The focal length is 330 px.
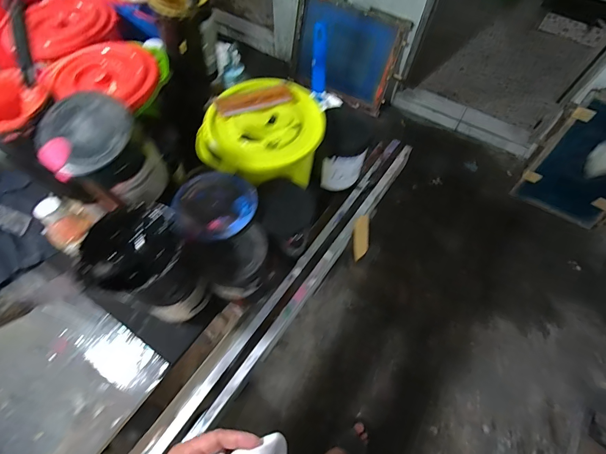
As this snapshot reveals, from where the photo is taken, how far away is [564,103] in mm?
1602

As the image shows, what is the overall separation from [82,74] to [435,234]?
1.636m

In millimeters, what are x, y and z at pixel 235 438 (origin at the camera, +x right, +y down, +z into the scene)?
(-78, 243, 378)

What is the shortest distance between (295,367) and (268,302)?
2.992 ft

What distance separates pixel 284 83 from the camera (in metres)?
0.635

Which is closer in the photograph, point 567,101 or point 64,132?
point 64,132

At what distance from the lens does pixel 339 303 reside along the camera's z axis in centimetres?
149.3

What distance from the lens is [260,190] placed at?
563 millimetres

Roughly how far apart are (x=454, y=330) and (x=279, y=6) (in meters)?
2.040

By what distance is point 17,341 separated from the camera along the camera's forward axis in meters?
0.614

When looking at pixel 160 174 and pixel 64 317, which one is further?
pixel 64 317

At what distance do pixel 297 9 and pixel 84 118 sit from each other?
188.9cm

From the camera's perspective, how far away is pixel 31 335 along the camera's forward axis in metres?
0.617

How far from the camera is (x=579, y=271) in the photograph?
63.14 inches

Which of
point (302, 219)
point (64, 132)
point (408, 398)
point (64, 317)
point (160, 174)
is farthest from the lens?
point (408, 398)

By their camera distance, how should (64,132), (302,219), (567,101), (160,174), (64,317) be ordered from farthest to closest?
(567,101) > (64,317) > (302,219) > (160,174) > (64,132)

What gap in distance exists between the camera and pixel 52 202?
49.1cm

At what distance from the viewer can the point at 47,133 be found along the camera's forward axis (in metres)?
0.405

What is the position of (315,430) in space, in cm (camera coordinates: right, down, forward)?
(4.9, 80.6, 130.1)

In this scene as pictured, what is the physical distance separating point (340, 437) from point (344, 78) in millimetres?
1957

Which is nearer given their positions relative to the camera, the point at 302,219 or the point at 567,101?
the point at 302,219

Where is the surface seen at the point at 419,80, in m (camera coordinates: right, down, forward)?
(0.843, -1.067, 2.391)

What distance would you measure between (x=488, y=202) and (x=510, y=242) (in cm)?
25.1
